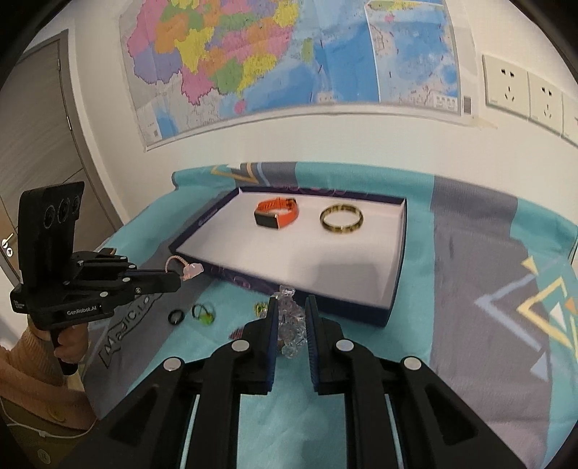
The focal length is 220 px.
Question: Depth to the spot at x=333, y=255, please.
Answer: About 10.2 inches from the camera.

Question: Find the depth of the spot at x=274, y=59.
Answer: Close to 11.3 inches.

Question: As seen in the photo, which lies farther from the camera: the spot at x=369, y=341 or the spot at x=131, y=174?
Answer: The spot at x=131, y=174 sits farther back.

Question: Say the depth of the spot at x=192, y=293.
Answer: About 10.1 inches.

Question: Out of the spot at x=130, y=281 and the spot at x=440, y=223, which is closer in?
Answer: Closer: the spot at x=130, y=281

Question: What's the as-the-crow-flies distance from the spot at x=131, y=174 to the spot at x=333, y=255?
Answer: Estimated: 41.4 inches.

